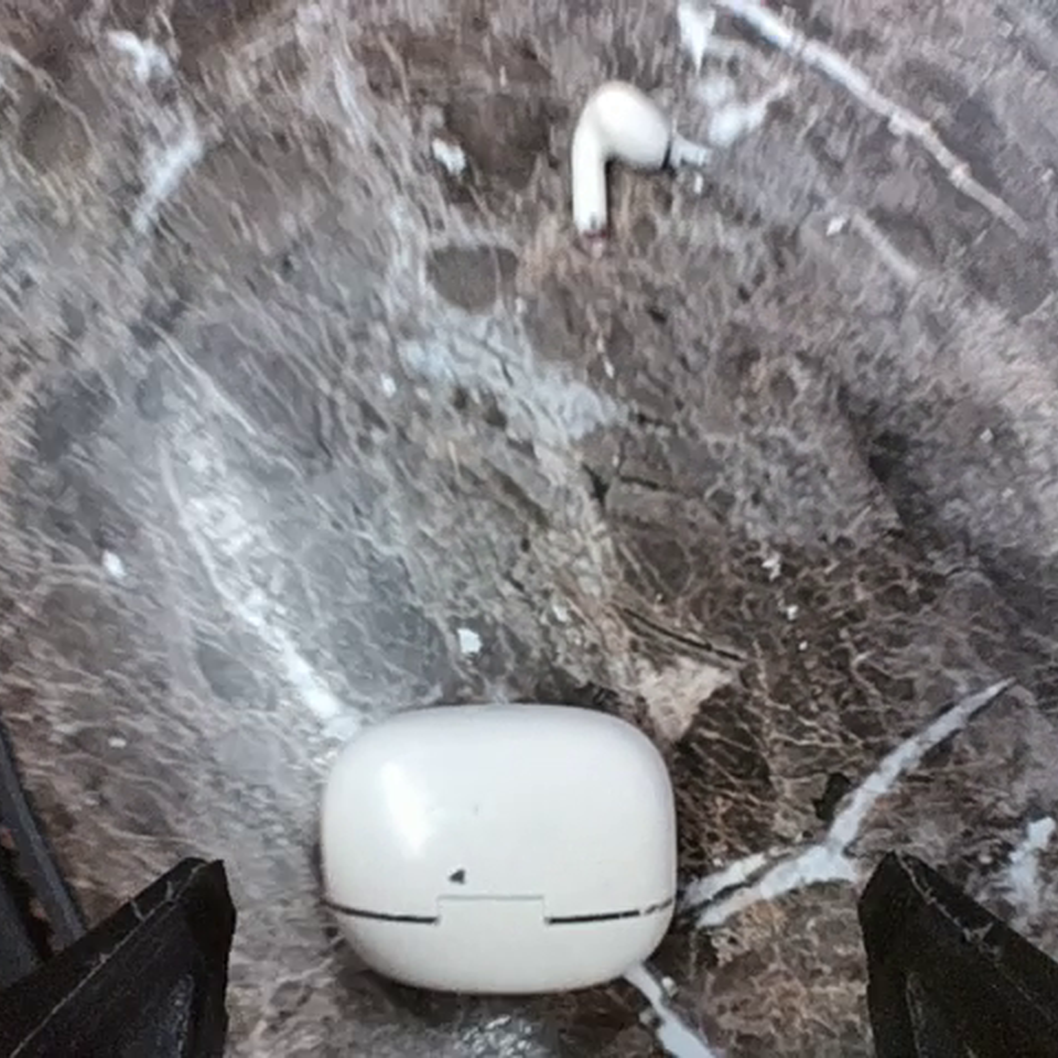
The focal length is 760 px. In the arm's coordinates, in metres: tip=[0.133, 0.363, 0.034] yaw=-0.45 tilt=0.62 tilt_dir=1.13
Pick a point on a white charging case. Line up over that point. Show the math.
White charging case: at (501, 836)
Going straight down, the gripper lands at: (548, 911)
Offset right in the picture: about -0.006 m
Offset up in the picture: about 0.010 m
Picture right, in the arm's axes = (cos(yaw), sin(yaw)) = (cos(-0.45), sin(-0.45)) = (0.900, -0.435)
Picture up, in the arm's axes = (-sin(yaw), cos(yaw)) = (0.435, 0.900)
Move = offset right * picture right + offset up * picture up = -0.006 * (0.900, -0.435) + 0.010 * (0.435, 0.900) = (-0.001, 0.012) m
Goal = tip + move = (0.133, 0.363) + (-0.001, 0.012) = (0.132, 0.375) m
Distance to move = sqrt((-0.001)^2 + 0.012^2) = 0.012 m
Lined up already (within 0.02 m)? 0.012 < 0.02, so yes
